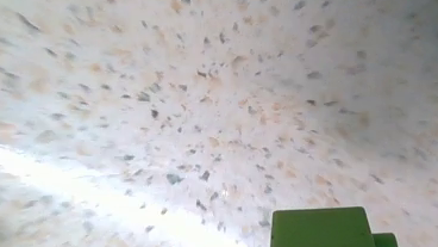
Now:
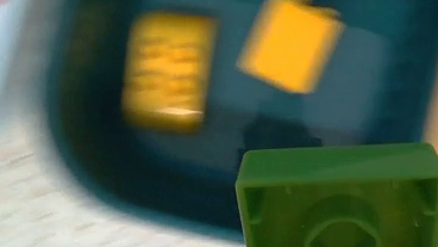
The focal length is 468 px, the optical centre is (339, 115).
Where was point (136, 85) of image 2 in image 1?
out of view
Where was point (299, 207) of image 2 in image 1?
moved
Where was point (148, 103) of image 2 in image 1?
out of view
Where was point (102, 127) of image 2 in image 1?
out of view
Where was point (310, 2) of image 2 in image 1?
out of view
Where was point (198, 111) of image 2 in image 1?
out of view
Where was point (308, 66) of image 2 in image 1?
out of view
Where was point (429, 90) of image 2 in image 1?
out of view
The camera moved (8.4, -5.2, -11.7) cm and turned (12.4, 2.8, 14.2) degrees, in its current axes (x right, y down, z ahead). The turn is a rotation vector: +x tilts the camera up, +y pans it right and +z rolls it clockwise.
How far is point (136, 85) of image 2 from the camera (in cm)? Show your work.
Same point in image 1: out of view, so can't triangulate
Depth ~ 23.0 cm
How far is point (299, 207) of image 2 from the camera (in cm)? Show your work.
Same point in image 1: it moved, so can't triangulate
Depth ~ 7.5 cm
